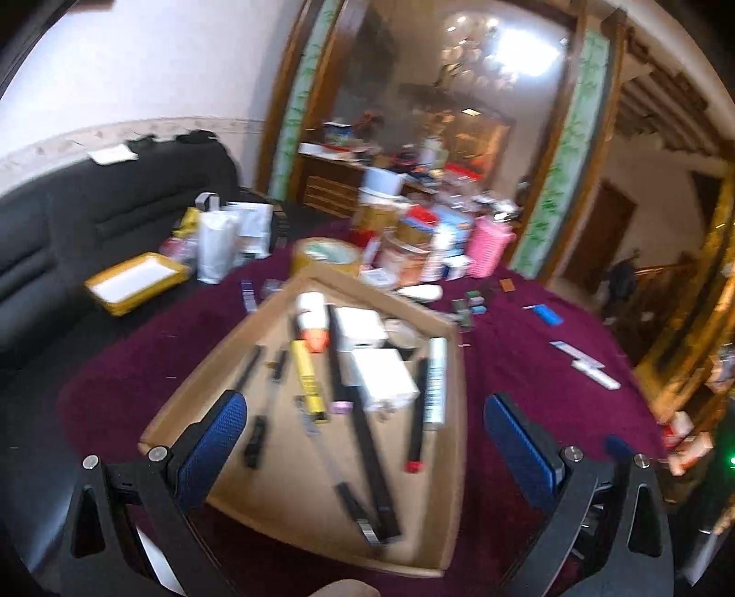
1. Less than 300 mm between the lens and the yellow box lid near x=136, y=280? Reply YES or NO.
NO
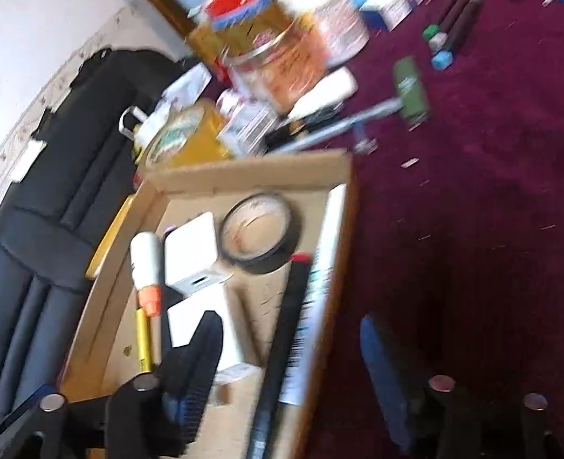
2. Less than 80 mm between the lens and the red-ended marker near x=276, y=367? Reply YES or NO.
NO
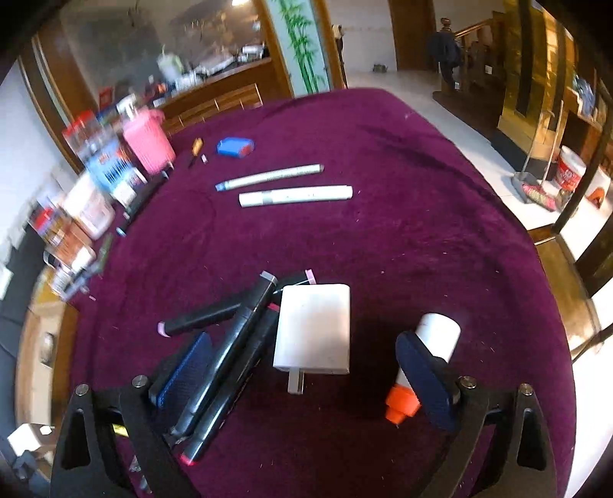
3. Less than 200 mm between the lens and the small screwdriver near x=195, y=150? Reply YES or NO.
NO
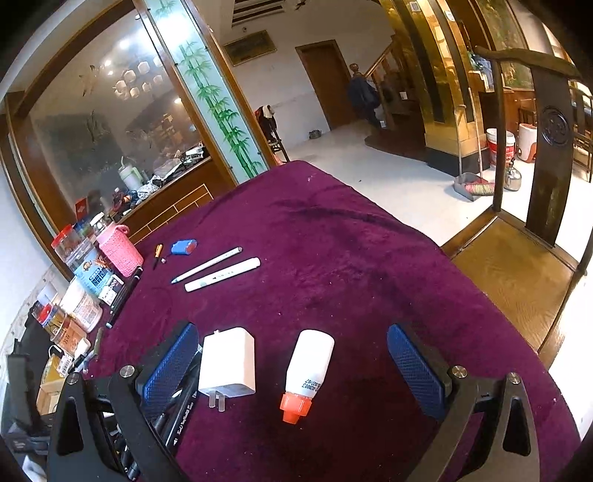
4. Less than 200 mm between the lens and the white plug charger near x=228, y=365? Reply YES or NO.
YES
